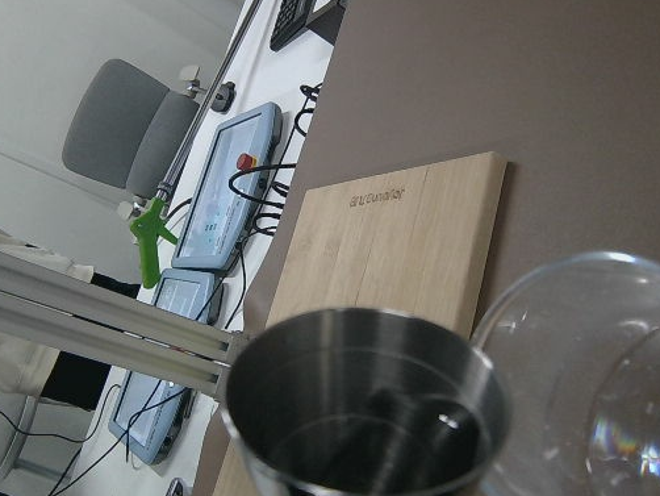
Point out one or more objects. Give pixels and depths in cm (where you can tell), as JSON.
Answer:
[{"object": "jigger", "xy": [363, 422], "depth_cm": 22.4}, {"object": "glass", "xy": [614, 397]}]

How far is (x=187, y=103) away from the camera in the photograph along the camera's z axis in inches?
86.41

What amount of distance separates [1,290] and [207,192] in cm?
63.4

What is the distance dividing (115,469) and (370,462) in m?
0.956

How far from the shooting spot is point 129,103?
216.7 centimetres

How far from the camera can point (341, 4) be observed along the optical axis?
0.887 m

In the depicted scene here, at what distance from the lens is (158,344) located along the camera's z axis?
1.885 ft

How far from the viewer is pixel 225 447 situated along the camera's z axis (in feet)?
1.944

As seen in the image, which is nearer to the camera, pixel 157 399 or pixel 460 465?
pixel 460 465

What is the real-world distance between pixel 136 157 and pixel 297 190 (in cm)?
169.6

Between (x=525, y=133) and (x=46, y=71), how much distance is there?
2.379m

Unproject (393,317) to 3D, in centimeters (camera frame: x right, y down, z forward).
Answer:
(2.2, 2.5, 21.9)

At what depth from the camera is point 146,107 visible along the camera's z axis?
220.3 cm

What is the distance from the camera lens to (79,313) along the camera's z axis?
0.530 m

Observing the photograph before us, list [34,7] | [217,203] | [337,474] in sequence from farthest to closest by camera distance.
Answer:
[34,7] → [217,203] → [337,474]

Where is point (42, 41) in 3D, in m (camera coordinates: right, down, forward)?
(-1.139, -0.819, 2.347)

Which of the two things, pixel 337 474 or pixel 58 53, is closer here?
pixel 337 474

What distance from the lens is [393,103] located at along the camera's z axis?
1.951 feet
